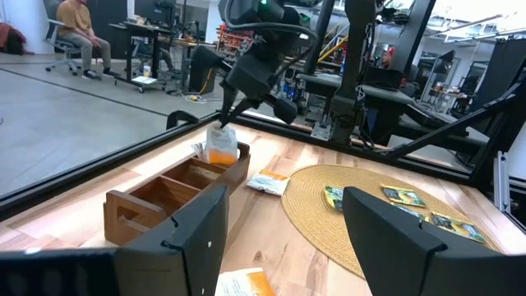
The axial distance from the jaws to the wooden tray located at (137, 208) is 17 cm.
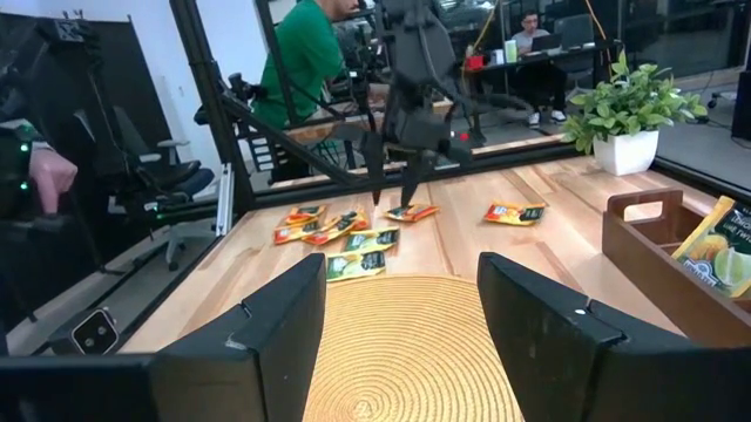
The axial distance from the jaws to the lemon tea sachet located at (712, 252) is 16 cm.
